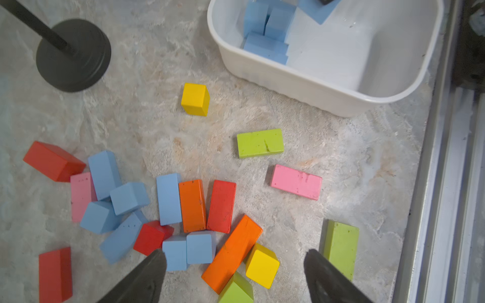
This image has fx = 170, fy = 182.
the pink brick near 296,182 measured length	6.3 cm.
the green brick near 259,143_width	3.0 cm.
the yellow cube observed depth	21.8 cm.
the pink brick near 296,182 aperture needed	2.7 cm.
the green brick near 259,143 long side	5.9 cm.
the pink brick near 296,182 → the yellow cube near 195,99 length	16.1 cm.
